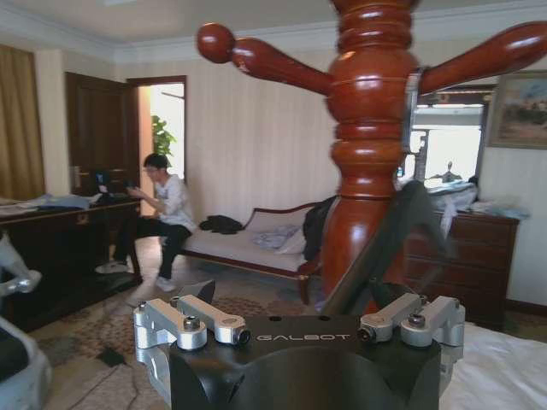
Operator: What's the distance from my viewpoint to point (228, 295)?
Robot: Estimated at 298.6 centimeters.
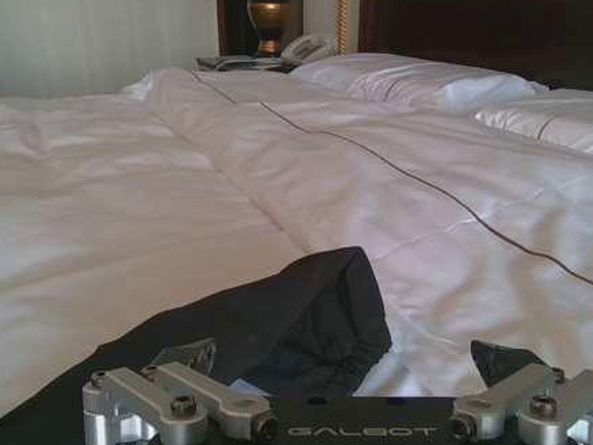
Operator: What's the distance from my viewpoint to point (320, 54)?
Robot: Estimated at 231.6 centimeters.
